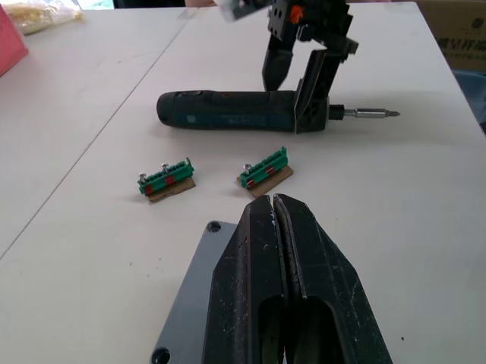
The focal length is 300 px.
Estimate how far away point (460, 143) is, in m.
0.28
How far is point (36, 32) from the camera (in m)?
0.60
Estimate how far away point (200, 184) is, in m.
0.27
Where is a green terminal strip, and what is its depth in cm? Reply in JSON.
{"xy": [277, 161], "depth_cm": 25.8}
